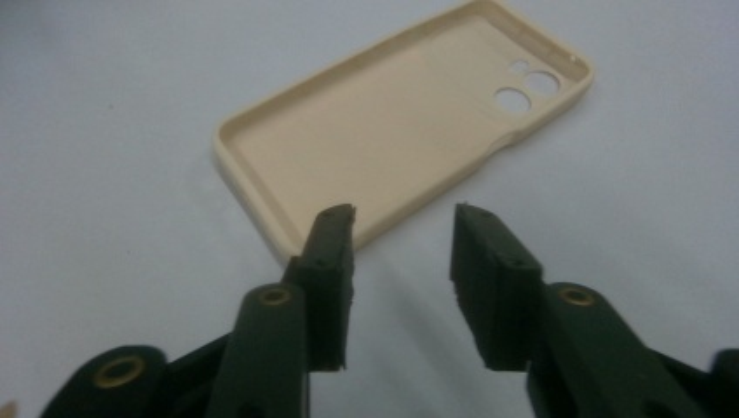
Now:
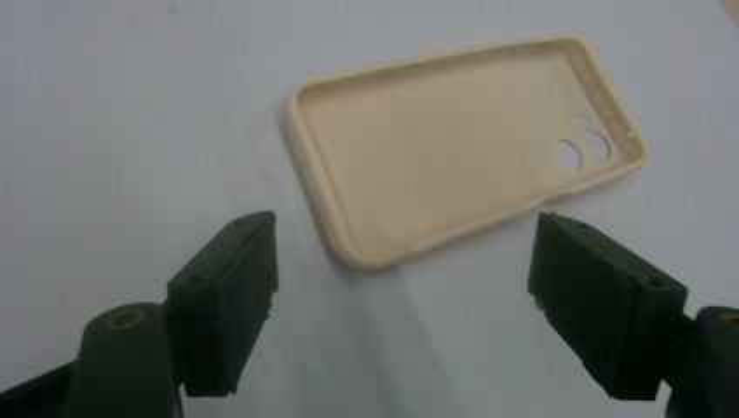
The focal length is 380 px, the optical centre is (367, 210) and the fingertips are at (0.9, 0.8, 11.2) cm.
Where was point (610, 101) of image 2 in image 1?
[540, 37]
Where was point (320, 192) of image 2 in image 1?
[256, 209]
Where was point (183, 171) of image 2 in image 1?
[135, 230]
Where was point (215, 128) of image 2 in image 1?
[157, 185]
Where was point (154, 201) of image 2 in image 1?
[112, 263]
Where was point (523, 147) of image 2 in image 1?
[460, 107]
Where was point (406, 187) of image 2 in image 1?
[347, 179]
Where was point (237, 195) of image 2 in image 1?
[186, 237]
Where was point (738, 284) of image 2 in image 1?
out of view
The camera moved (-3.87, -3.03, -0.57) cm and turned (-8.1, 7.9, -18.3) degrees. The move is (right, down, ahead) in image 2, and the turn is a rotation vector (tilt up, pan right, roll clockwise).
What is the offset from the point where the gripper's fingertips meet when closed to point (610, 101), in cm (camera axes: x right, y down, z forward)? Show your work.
Match in image 1: (540, 37)
Lens distortion: small
With the camera's turn undone = (540, 37) rotated by (8.1, -7.9, 18.3) degrees = (543, 39)
Shift in x = 543 − 610 = -67 px
Pixels from centre = 543 − 367 = 176 px
Depth = (focal length × move right − pixels from centre × move ahead) / shift = (380 × (-3.87) − 176 × (-0.57)) / (-67) = (-1470.6 − (-100.32)) / (-67) = -1370.28 / (-67) = 20.5 cm
Right of the camera ≈ 13.3 cm
Down from the camera ≈ -5.9 cm
Offset = (right, down, depth) − fingertips = (13.3, -5.9, 20.5) − (0.9, 0.8, 11.2) = (12.4, -6.7, 9.3) cm
If I closed now, would that point be between the fingertips? no
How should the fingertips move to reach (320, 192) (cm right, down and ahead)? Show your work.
Match in image 1: (256, 209)
Lens distortion: small
With the camera's turn undone = (256, 209) rotated by (8.1, -7.9, 18.3) degrees = (210, 108)
Shift in x = 210 − 320 = -110 px
Pixels from centre = 210 − 367 = -157 px
Depth = (focal length × move right − pixels from centre × move ahead) / shift = (380 × (-3.87) − (-157) × (-0.57)) / (-110) = (-1470.6 − 89.49) / (-110) = -1560.09 / (-110) = 14.2 cm
Right of the camera = (x − centre x) × depth / focal length = (320 − 367) × 14.2 / 380 = -1.8 cm
Down from the camera = (y − centre y) × depth / focal length = (192 − 210) × 14.2 / 380 = -0.7 cm
Offset = (right, down, depth) − fingertips = (-1.8, -0.7, 14.2) − (0.9, 0.8, 11.2) = (-2.7, -1.5, 3.0) cm
If I closed now, would that point be between the fingertips? no
